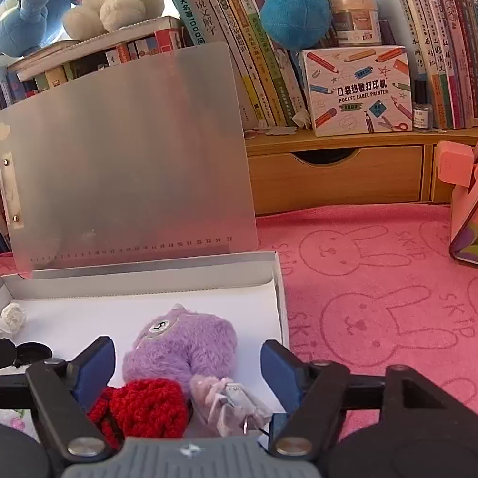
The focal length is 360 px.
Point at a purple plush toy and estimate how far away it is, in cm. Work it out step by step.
Pixel: (183, 343)
Edges: (136, 339), (234, 361)
Span in pixels = √((234 - 136)² + (361 - 339)²) = 100 px
Actual span ≈ 6.7 cm
Depth = focal length × actual span / span in pixels = 360 × 6.7 / 100 = 24.1 cm
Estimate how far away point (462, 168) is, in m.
0.250
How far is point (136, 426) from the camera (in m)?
0.163
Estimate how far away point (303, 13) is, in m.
0.275
